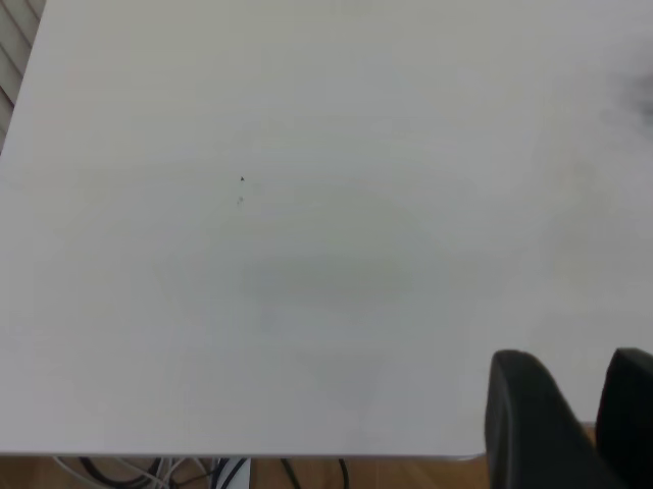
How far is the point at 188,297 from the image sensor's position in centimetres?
50.3

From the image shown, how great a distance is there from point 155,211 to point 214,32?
0.215 metres

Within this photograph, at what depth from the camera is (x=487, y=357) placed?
48.1 centimetres

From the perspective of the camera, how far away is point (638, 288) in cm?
51.0

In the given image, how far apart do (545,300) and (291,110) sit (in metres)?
0.286

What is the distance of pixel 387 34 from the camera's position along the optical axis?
63.8cm

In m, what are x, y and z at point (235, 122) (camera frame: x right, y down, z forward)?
(-0.092, -0.121, 0.586)

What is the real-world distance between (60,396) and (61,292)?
3.36 inches

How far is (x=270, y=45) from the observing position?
0.631 meters

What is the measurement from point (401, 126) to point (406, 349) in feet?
0.716

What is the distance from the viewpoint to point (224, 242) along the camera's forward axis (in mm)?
527

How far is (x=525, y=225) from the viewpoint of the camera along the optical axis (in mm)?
536

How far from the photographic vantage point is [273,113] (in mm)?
591

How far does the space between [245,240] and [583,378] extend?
0.944 ft

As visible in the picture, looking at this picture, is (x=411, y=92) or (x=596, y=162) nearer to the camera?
(x=596, y=162)

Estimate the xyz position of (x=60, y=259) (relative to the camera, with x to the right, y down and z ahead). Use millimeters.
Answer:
(-224, 6, 519)

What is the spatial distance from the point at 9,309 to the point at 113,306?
0.266 ft

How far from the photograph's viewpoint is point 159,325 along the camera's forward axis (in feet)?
1.616

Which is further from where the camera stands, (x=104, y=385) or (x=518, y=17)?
(x=518, y=17)

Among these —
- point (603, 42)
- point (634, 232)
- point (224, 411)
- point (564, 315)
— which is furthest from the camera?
point (603, 42)

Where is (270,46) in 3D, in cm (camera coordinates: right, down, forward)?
(-6.3, -20.7, 63.0)

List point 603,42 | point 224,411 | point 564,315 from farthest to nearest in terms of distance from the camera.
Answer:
point 603,42
point 564,315
point 224,411
